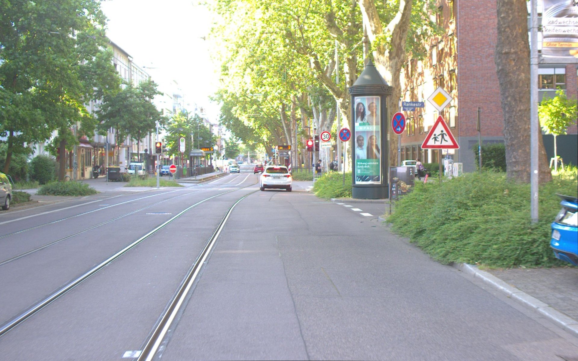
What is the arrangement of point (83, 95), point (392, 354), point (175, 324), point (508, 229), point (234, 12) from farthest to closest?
point (83, 95) → point (234, 12) → point (508, 229) → point (175, 324) → point (392, 354)

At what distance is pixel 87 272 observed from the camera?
1435 centimetres

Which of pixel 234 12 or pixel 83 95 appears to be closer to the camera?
pixel 234 12

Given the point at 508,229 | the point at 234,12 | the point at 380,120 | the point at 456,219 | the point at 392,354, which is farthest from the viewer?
the point at 234,12

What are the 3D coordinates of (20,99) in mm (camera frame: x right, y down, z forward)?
(-11116, -3204, 42908)

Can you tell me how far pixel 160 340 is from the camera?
8.95 metres

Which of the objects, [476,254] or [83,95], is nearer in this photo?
[476,254]

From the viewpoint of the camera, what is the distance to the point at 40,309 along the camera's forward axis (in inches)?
412

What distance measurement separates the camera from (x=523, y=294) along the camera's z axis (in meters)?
12.3

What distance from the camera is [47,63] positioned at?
43558 mm

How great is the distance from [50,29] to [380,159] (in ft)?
48.2

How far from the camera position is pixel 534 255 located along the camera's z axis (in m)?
14.5

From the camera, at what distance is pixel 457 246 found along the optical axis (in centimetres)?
1609

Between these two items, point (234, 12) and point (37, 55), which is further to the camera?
point (234, 12)

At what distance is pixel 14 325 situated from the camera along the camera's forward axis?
9.71 metres

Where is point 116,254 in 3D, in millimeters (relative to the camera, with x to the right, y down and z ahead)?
(-2831, 1275, 17109)

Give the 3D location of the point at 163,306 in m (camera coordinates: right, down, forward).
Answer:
(-1.29, 1.35, 10.81)

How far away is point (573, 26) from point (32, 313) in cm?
877

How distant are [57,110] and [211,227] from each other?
2393 centimetres

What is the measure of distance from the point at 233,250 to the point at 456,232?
153 inches

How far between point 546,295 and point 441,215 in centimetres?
522

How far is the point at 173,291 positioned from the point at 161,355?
3959mm

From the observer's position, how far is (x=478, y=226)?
15893 mm
